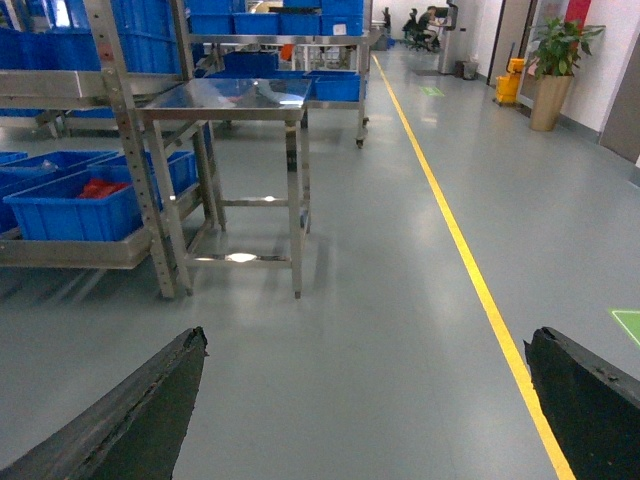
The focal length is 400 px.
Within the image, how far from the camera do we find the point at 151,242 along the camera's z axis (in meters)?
1.521

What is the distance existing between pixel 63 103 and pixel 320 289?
1122 millimetres

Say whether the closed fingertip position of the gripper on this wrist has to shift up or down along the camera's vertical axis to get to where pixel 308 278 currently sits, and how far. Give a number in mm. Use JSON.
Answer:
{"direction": "down", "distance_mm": 112}

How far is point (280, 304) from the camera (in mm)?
1670

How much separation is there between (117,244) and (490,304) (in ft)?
4.785

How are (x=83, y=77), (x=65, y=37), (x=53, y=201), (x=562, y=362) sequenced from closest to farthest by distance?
(x=562, y=362)
(x=83, y=77)
(x=53, y=201)
(x=65, y=37)

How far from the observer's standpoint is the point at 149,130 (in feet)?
4.364

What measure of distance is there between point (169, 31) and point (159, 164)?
2.444 feet

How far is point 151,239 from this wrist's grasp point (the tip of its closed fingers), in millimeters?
1562

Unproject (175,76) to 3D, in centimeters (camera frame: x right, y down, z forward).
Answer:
(-66.1, -76.1, 176.3)

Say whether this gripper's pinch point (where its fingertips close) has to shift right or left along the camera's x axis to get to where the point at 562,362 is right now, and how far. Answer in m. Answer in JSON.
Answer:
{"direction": "right", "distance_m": 0.043}

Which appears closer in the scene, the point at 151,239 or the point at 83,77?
the point at 83,77

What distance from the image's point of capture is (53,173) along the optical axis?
68.39 inches

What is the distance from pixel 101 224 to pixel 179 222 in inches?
10.88

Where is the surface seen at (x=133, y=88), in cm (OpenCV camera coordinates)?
(-62.9, -52.7, 131.1)

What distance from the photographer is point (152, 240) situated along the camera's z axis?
1.516 metres

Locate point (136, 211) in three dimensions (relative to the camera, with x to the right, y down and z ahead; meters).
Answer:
(-0.726, -0.144, 1.540)

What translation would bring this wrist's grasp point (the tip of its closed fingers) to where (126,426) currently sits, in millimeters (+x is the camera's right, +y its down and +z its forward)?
(-42, 7, -34)

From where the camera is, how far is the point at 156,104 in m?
1.351

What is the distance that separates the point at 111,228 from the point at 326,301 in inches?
33.60

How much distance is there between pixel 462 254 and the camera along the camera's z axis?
79.80 inches

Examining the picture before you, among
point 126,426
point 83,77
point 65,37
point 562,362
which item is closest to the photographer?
point 126,426

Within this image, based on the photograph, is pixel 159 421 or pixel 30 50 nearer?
pixel 159 421

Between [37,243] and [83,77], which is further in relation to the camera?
[37,243]

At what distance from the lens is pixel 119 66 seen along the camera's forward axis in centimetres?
120.6

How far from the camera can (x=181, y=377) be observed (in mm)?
85

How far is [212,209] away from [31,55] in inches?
37.92
